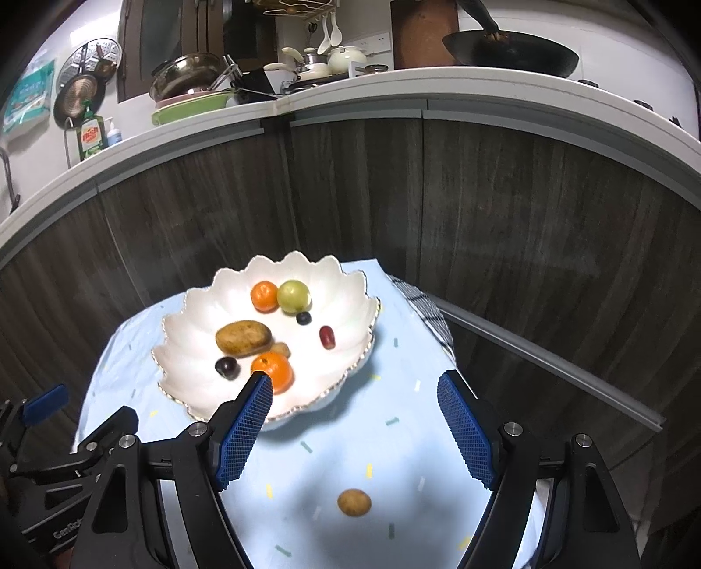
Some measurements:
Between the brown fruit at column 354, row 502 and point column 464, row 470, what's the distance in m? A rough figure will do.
It's about 0.11 m.
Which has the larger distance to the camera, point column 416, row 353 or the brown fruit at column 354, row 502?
Looks like point column 416, row 353.
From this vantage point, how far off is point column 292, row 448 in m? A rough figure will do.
0.24 m.
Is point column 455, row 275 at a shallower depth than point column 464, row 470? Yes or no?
No.
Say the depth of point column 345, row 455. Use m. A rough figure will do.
It's roughly 0.23 m from the lens.
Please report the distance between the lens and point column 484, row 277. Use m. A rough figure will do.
Somewhere near 0.39 m.
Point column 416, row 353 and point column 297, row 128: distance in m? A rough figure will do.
It's about 0.53 m.
